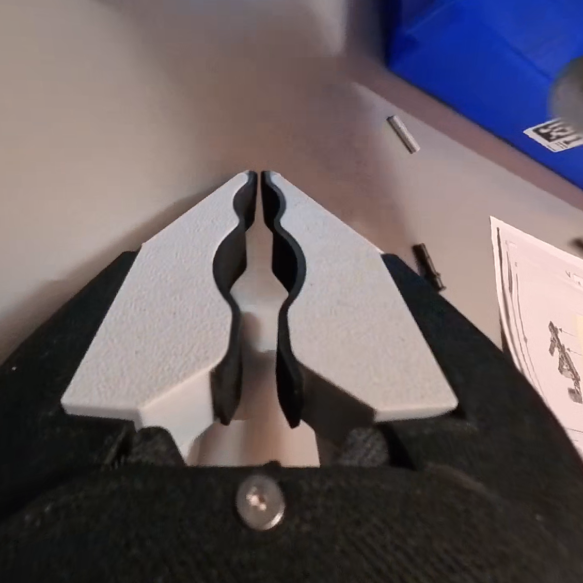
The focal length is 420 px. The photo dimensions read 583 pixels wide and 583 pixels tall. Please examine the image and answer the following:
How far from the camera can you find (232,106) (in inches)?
6.09

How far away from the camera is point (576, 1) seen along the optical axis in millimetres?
163

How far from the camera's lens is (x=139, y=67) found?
0.133 m

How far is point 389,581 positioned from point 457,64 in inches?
9.14

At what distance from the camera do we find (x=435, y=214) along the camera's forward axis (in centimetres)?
22.5

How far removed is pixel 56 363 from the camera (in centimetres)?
7.1

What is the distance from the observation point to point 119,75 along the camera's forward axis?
0.420 feet

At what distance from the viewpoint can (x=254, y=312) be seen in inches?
5.99

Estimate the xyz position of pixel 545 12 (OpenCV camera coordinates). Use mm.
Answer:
(111, -124, 170)

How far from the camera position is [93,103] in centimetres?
12.2

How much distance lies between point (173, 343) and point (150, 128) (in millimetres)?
93

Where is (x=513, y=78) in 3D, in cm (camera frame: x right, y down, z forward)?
(11.9, -11.8, 21.6)

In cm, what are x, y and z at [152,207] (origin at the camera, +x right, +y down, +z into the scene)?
(-4.7, -2.9, 13.2)

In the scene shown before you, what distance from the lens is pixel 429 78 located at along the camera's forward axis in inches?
8.76
